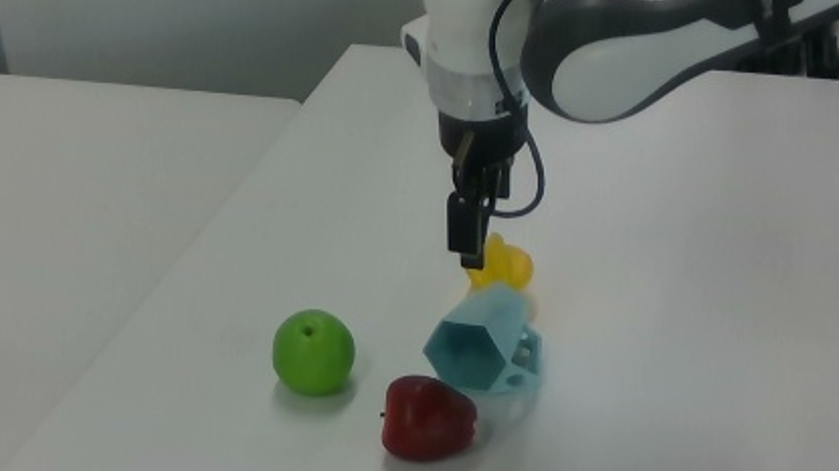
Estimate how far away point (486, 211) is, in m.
1.067
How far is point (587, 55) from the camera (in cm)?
82.2
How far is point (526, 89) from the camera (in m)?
0.977
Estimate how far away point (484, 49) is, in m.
0.932
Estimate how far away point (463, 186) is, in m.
1.042
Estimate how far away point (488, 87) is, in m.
0.957
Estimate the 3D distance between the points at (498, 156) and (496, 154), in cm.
0.4
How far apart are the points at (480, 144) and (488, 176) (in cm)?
4.6
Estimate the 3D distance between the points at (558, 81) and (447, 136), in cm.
19.1
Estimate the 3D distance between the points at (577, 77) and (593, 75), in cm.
1.1
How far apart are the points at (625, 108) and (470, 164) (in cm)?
19.9
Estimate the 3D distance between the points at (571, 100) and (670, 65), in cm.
6.7
